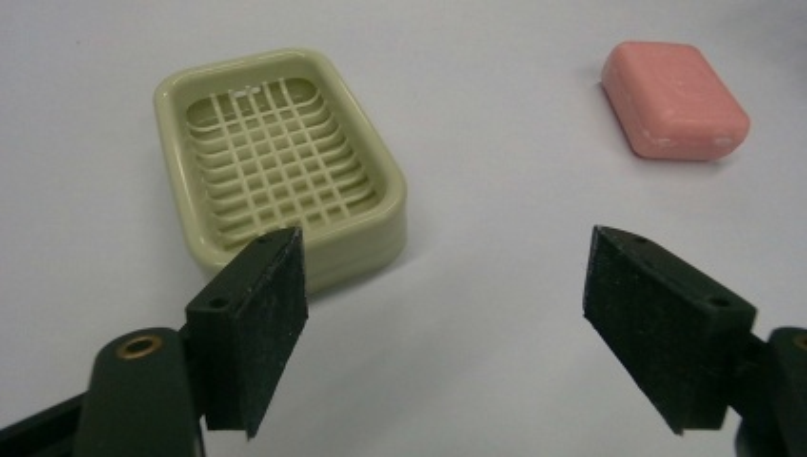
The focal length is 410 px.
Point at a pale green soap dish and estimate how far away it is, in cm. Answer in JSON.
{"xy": [278, 158], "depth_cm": 18.8}
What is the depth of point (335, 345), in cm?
15.8
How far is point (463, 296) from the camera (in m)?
0.173
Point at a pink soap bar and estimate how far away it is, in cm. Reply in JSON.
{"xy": [684, 120], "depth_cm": 20.8}
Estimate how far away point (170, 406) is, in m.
0.053
